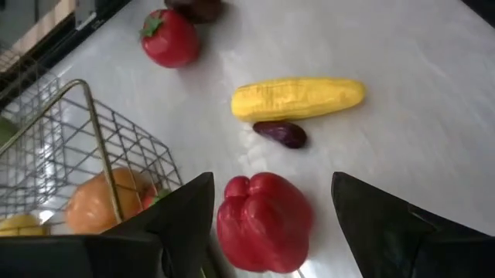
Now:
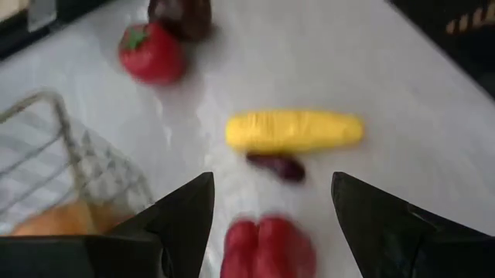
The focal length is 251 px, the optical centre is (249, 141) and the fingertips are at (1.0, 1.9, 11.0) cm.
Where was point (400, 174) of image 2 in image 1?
[402, 135]
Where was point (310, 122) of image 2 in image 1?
[307, 89]
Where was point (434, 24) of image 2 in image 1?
out of view
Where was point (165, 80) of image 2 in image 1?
[183, 62]
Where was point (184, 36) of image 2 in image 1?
[198, 18]
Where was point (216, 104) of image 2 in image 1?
[228, 80]
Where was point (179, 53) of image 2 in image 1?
[194, 35]
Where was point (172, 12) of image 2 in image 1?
out of view
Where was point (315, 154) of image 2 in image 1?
[318, 118]
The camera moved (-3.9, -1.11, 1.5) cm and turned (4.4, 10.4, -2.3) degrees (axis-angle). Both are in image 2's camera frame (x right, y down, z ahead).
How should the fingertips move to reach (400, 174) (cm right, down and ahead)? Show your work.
Same point in image 1: (402, 135)
Lens distortion: small
With the camera's turn undone = (402, 135) rotated by (-4.4, -10.4, 2.3) degrees = (345, 159)
Shift in x = 345 − 400 = -55 px
Pixels from centre = 345 − 249 = 96 px
Depth = (focal length × move right − pixels from centre × move ahead) / shift = (251 × (-3.9) − 96 × 1.5) / (-55) = (-978.9 − 144) / (-55) = -1122.9 / (-55) = 20.4 cm
Right of the camera = (x − centre x) × depth / focal length = (400 − 249) × 20.4 / 251 = 12.3 cm
Down from the camera = (y − centre y) × depth / focal length = (174 − 141) × 20.4 / 251 = 2.7 cm
From the fingertips = (right, down, depth) − fingertips = (12.3, 2.7, 20.4) − (1.0, 1.9, 11.0) = (11.3, 0.8, 9.4) cm
Would the fingertips close on that exact spot? no
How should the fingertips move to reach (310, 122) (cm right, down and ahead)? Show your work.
Same point in image 1: (307, 89)
Lens distortion: small
With the camera's turn undone = (307, 89) rotated by (-4.4, -10.4, 2.3) degrees = (262, 111)
Shift in x = 262 − 310 = -48 px
Pixels from centre = 262 − 249 = 13 px
Depth = (focal length × move right − pixels from centre × move ahead) / shift = (251 × (-3.9) − 13 × 1.5) / (-48) = (-978.9 − 19.5) / (-48) = -998.4 / (-48) = 20.8 cm
Right of the camera = (x − centre x) × depth / focal length = (310 − 249) × 20.8 / 251 = 5.1 cm
Down from the camera = (y − centre y) × depth / focal length = (122 − 141) × 20.8 / 251 = -1.6 cm
From the fingertips = (right, down, depth) − fingertips = (5.1, -1.6, 20.8) − (1.0, 1.9, 11.0) = (4.1, -3.5, 9.8) cm
Would the fingertips close on that exact spot? no
